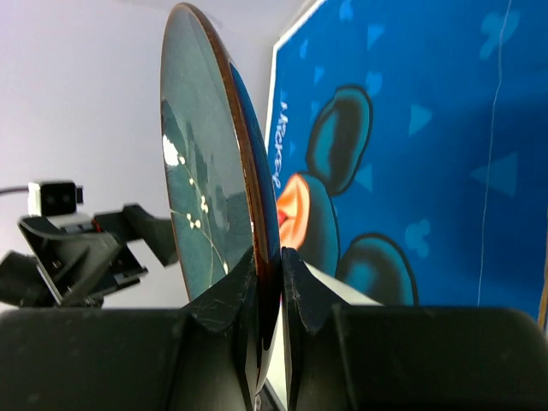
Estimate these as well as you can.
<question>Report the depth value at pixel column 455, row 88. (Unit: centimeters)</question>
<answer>The camera is 28.3 cm from pixel column 455, row 88.</answer>
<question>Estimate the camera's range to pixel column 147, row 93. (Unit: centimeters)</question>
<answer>It's about 72.3 cm away.</answer>
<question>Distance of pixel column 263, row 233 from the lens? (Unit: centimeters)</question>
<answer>It's 10.8 cm away.</answer>
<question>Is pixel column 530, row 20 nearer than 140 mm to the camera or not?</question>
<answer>no</answer>
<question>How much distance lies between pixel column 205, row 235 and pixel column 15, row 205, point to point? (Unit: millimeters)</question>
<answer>About 597 mm apart.</answer>
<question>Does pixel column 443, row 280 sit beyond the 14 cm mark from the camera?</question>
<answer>yes</answer>
